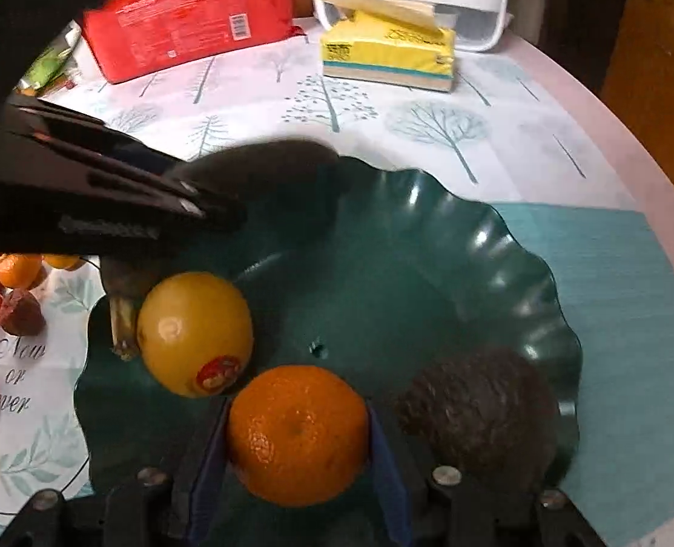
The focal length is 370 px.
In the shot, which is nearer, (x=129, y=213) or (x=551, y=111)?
(x=129, y=213)

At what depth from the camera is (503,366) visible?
11.7cm

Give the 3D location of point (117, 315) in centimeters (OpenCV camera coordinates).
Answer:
(-9.4, 1.7, 13.8)

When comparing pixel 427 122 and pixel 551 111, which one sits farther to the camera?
pixel 551 111

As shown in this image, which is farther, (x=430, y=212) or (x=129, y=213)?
(x=430, y=212)

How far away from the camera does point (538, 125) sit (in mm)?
310

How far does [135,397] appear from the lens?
0.146 m

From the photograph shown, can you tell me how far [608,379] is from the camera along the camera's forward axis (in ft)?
0.532

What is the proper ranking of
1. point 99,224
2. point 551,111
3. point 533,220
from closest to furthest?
point 99,224 → point 533,220 → point 551,111

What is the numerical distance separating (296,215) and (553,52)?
3.283 m

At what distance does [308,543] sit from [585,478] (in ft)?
0.453

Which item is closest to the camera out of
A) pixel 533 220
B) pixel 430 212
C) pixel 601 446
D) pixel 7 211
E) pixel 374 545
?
pixel 7 211

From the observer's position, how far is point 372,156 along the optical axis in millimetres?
270

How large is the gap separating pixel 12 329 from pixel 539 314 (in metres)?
0.307

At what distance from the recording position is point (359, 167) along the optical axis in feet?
0.723

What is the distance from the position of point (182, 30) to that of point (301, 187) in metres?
0.388

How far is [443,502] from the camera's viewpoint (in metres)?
0.067

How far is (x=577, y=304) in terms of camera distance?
191 mm

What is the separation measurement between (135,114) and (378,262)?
33.8cm

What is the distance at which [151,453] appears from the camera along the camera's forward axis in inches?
5.27

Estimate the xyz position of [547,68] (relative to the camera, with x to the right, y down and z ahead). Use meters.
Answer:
(0.316, -0.306, 0.419)

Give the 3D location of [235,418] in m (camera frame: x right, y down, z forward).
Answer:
(-0.029, 0.042, 0.100)

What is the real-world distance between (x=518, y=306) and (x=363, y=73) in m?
0.289
